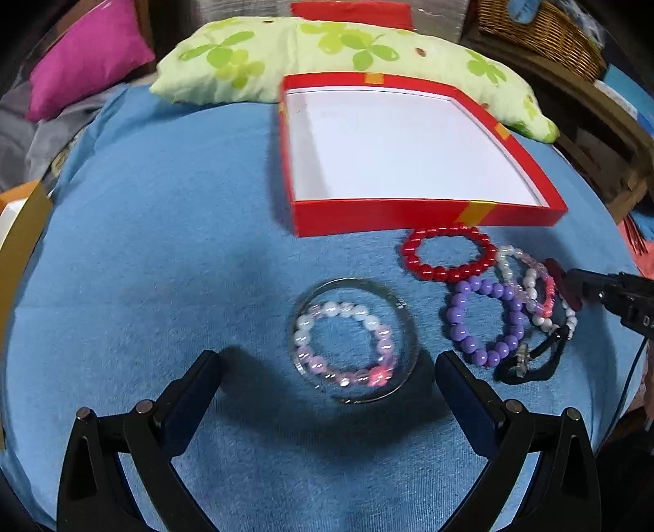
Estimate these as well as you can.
Estimate depth: the surface at (293, 428). Report lengths in cm. Round it. Number only.
Answer:
10
So how far away from us is the surface at (456, 154) in this picture? Report lengths in cm. Round it. Number only.
Answer:
21
What's the range from the camera to the surface at (305, 344)? Report lengths in cm. Round it. Number only.
Answer:
11
depth of the surface at (316, 256)
Report lengths in cm. Round it. Number only.
Answer:
14
Tell me how far into the scene the surface at (314, 242) sits, measured from the camera. Report lengths in cm. Round it. Number only.
Answer:
15
What's the range from the camera to the surface at (336, 417)? Report lengths in cm. Round it. Number only.
Answer:
10
From this vantage point, how far off is the surface at (183, 129)? Report lengths in cm. Round it. Number only.
Answer:
24
